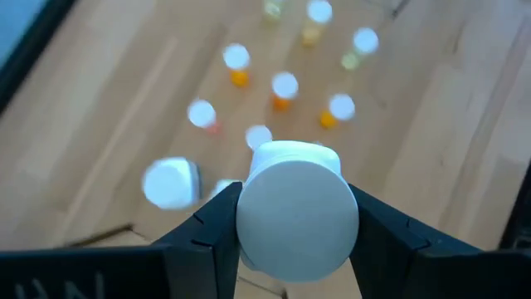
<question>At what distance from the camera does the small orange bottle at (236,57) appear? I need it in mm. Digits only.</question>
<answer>287</answer>
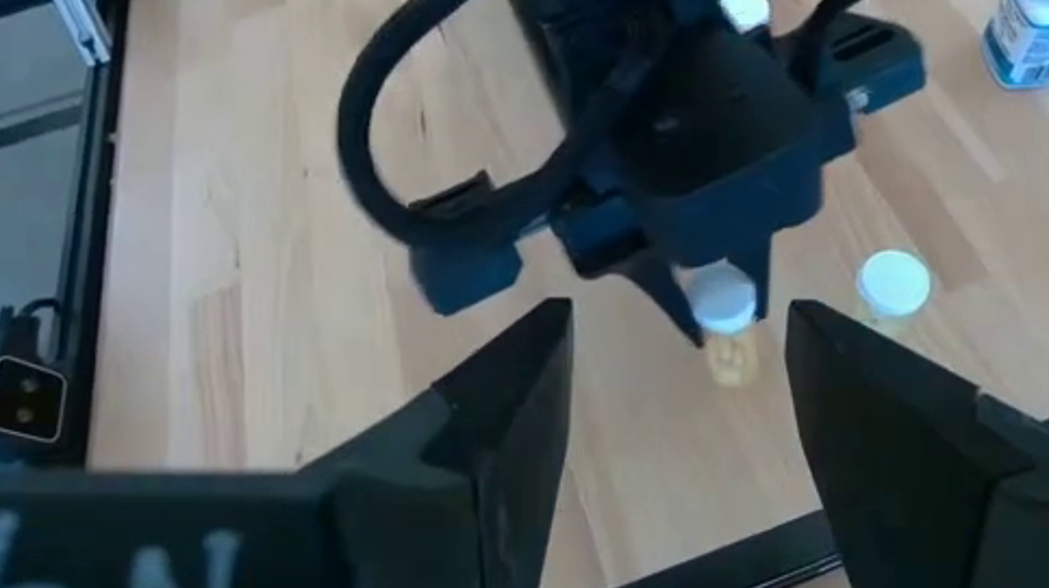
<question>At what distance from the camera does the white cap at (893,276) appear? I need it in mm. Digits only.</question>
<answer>283</answer>
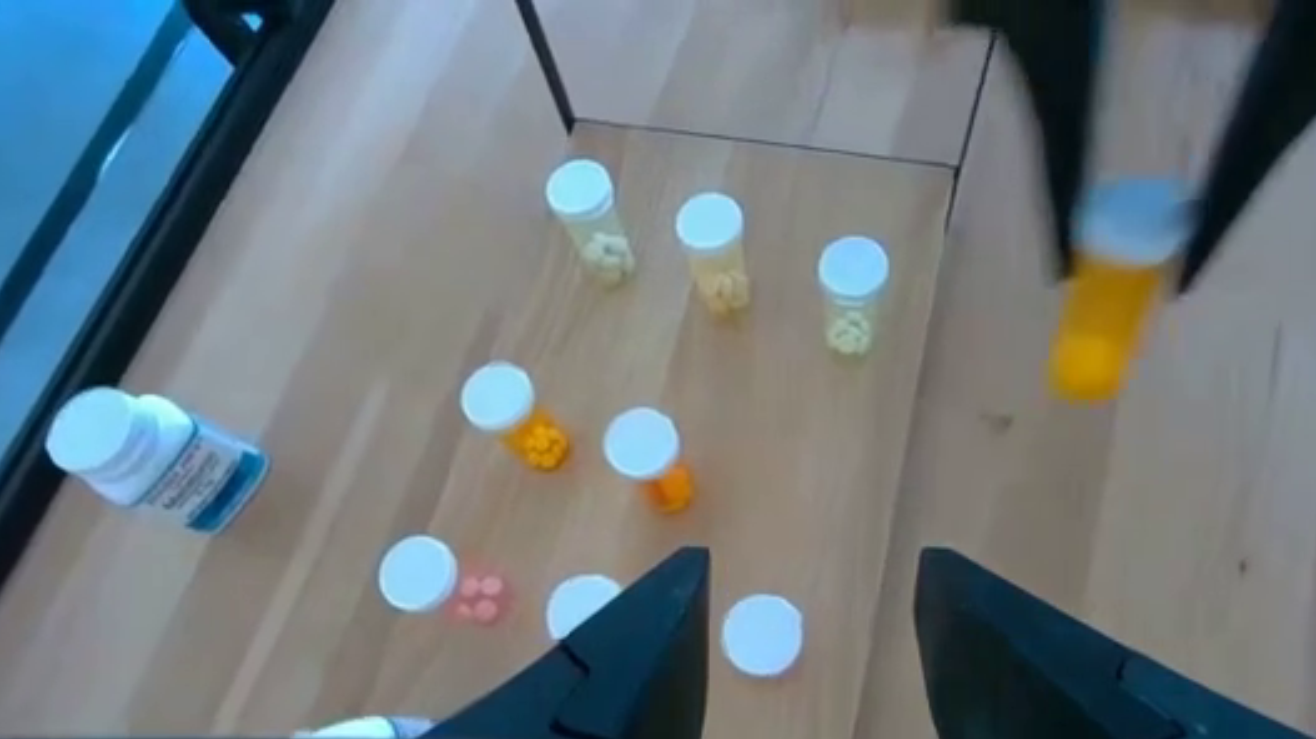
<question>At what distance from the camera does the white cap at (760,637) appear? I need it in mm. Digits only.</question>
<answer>268</answer>
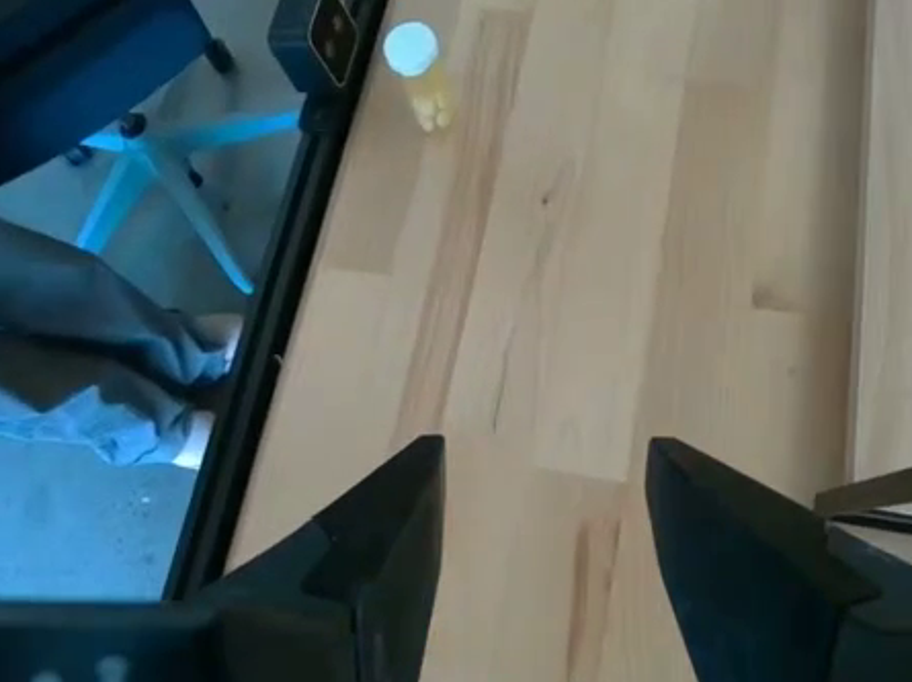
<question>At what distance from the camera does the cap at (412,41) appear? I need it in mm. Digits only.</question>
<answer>331</answer>
